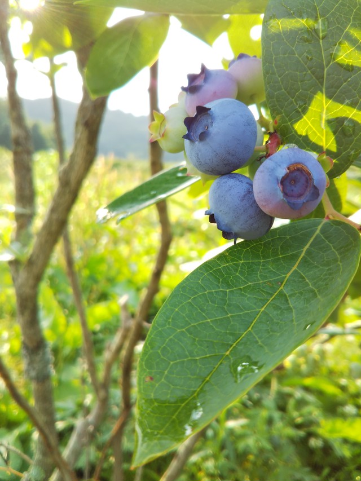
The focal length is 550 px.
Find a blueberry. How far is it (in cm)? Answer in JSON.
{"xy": [220, 136], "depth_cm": 9.9}
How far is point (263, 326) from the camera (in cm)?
9.6
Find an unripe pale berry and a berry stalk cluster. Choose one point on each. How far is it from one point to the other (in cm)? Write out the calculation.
Unripe pale berry: pixel (170, 127), depth ≈ 11.1 cm
Berry stalk cluster: pixel (237, 148), depth ≈ 10.0 cm
Gap across the image ≈ 1.4 cm
Depth gap = 11.1 - 10.0 = 1.1 cm
Total distance = sqrt(gap across the image^2 + depth gap^2) = sqrt(1.4^2 + 1.1^2) = 1.8 cm
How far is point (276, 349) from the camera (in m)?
0.09
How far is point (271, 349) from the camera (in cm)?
9.3
